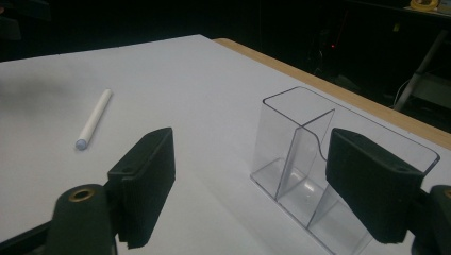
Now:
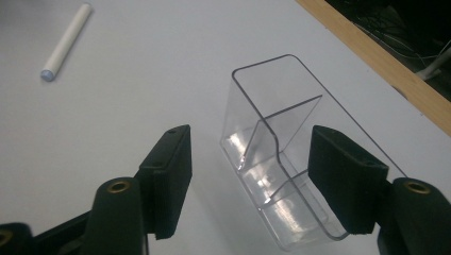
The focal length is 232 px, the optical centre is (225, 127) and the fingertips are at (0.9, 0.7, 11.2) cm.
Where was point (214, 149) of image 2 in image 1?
[246, 183]
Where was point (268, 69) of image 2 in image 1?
[287, 98]
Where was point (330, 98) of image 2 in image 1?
[342, 109]
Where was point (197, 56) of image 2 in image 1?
[210, 116]
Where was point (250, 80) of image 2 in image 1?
[278, 104]
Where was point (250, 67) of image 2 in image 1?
[274, 96]
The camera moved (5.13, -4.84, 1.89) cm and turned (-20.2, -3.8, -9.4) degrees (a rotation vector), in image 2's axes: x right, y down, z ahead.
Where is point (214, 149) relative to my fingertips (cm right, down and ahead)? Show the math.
Match in image 1: (246, 183)
Lens distortion: small
Corrected for the turn = (246, 183) rotated by (20.2, 3.8, 9.4) degrees = (258, 104)
Shift in y = 104 - 149 = -45 px
Pixels from centre = 104 - 127 = -23 px
Depth = (focal length · move down - pixels from centre · move ahead) / shift = (232 · (-4.84) - (-23) · 1.89) / (-45) = (-1122.88 - (-43.47)) / (-45) = -1079.41 / (-45) = 24.0 cm
Right of the camera = (x - centre x) · depth / focal length = (214 - 225) · 24.0 / 232 = -1.1 cm
Down from the camera = (y - centre y) · depth / focal length = (149 - 127) · 24.0 / 232 = 2.3 cm
From the fingertips = (right, down, depth) - fingertips = (-1.1, 2.3, 24.0) - (0.9, 0.7, 11.2) = (-2.0, 1.6, 12.8) cm
Between the fingers? no
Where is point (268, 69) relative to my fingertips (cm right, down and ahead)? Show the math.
Match in image 1: (287, 98)
Lens distortion: small
Corrected for the turn = (287, 98) rotated by (20.2, 3.8, 9.4) degrees = (323, 20)
Shift in x = 323 - 268 = 55 px
Pixels from centre = 323 - 225 = 98 px
Depth = (focal length · move right - pixels from centre · move ahead) / shift = (232 · 5.13 - 98 · 1.89) / 55 = (1190.16 - 185.22) / 55 = 1004.94 / 55 = 18.3 cm
Right of the camera = (x - centre x) · depth / focal length = (268 - 225) · 18.3 / 232 = 3.4 cm
Down from the camera = (y - centre y) · depth / focal length = (69 - 127) · 18.3 / 232 = -4.6 cm
From the fingertips = (right, down, depth) - fingertips = (3.4, -4.6, 18.3) - (0.9, 0.7, 11.2) = (2.5, -5.3, 7.1) cm
Between the fingers? no
